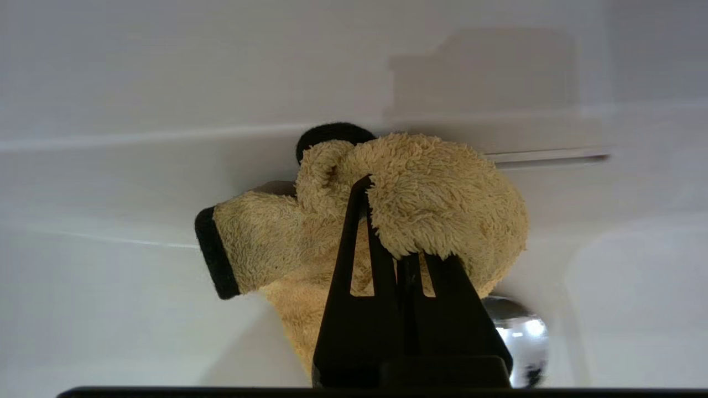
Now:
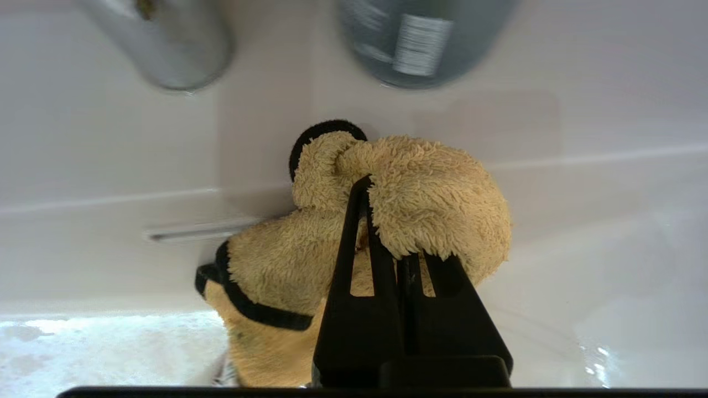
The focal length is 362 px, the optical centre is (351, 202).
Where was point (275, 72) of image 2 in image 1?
out of view
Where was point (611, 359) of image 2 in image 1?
out of view
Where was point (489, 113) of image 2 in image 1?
out of view
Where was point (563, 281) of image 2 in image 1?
out of view
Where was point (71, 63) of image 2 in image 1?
out of view
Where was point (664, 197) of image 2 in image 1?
out of view
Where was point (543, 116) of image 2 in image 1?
out of view
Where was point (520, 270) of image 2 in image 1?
out of view
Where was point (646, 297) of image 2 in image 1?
out of view
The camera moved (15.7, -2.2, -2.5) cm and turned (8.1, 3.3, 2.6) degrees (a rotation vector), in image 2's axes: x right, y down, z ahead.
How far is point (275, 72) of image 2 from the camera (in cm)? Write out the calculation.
Same point in image 1: out of view, so can't triangulate
Depth ≈ 19.5 cm
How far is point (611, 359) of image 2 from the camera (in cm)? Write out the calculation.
Same point in image 1: out of view, so can't triangulate
Depth ≈ 20.5 cm
